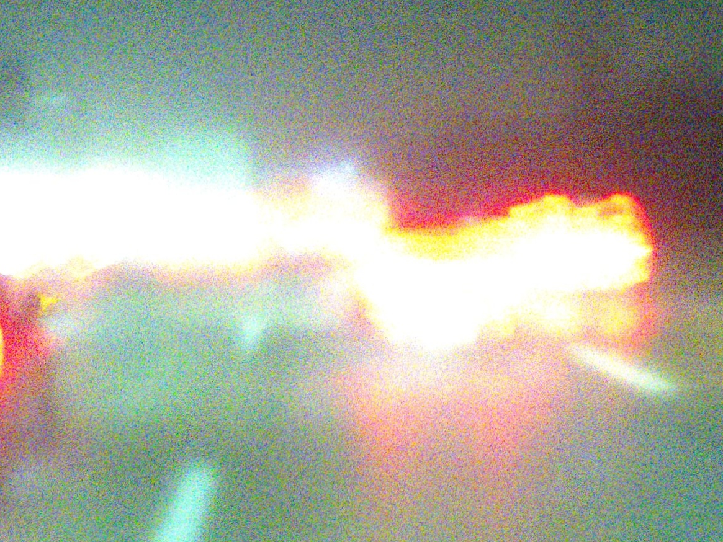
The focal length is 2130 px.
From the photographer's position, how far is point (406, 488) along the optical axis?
11809 millimetres

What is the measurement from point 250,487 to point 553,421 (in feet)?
13.2

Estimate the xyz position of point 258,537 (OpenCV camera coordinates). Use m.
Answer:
(-0.49, 1.25, 10.05)

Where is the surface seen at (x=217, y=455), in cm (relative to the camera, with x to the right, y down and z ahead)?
(-91, 116, 1351)

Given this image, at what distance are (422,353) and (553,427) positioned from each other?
198 inches

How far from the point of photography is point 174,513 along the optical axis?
427 inches

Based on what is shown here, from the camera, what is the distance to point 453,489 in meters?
11.8

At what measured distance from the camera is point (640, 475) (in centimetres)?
1258

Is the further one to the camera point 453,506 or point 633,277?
point 633,277

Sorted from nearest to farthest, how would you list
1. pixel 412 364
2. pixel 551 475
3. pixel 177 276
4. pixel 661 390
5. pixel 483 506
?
pixel 483 506 → pixel 551 475 → pixel 661 390 → pixel 412 364 → pixel 177 276

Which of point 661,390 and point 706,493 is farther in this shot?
point 661,390

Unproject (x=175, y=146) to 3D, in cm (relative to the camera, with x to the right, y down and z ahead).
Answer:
(-547, -363, 6262)

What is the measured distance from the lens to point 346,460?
13.1m

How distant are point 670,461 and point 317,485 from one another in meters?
2.36

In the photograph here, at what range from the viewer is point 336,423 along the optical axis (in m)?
15.5

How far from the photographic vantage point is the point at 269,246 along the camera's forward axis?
207 ft

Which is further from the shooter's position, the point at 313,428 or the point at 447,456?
the point at 313,428

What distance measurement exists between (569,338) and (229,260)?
43.0 metres

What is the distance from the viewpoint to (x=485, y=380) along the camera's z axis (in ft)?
64.5

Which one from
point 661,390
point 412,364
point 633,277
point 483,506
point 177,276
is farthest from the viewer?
point 177,276

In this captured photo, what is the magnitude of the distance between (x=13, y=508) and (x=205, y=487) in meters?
1.53

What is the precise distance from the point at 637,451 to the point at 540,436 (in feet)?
3.12

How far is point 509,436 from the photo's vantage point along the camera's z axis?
48.6ft
